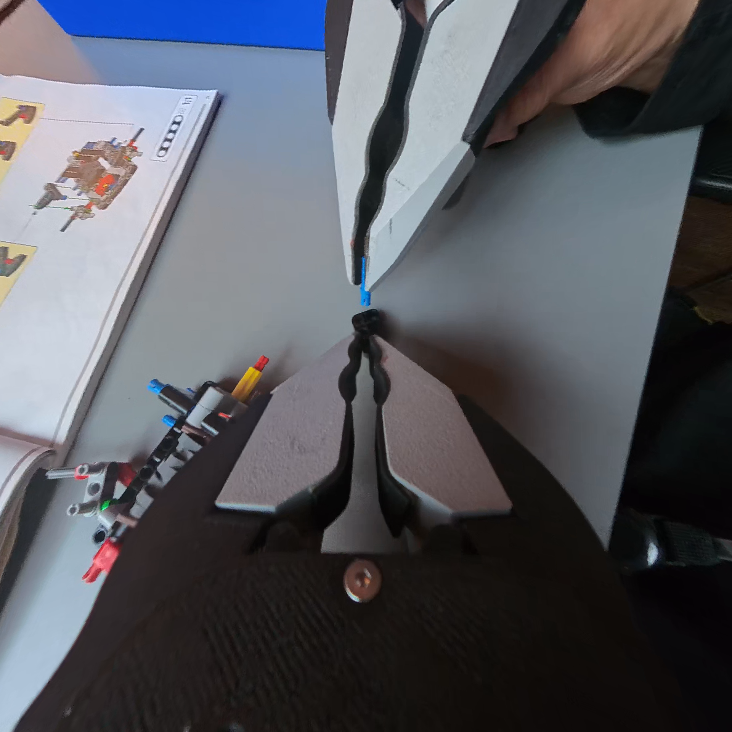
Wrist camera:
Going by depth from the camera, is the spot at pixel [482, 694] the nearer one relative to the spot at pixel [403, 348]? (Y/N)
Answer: Y
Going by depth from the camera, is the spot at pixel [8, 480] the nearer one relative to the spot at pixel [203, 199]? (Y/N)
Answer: Y
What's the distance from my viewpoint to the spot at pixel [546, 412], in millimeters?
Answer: about 147 mm
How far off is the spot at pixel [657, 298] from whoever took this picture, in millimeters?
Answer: about 157 mm
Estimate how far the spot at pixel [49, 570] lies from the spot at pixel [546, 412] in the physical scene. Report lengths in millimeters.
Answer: about 253 mm
